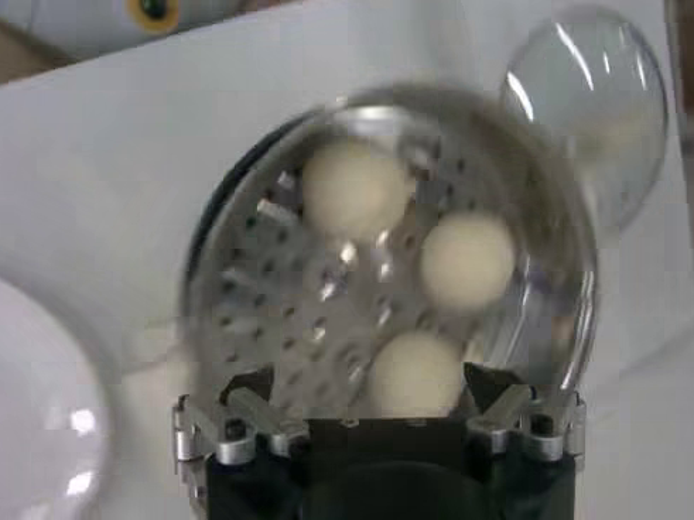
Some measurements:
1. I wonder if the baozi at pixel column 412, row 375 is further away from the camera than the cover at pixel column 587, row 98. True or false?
False
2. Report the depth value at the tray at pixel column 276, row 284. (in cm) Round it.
The camera is separated from the tray at pixel column 276, row 284 by 34 centimetres.
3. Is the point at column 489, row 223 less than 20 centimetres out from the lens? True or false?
False
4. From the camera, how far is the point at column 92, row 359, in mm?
From the viewpoint of this photo, the point at column 92, row 359 is 431 millimetres away.
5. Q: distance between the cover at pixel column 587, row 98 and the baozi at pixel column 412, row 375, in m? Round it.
From the cover at pixel column 587, row 98 to the baozi at pixel column 412, row 375 it is 0.46 metres.
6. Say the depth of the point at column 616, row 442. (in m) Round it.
The depth of the point at column 616, row 442 is 0.61 metres.
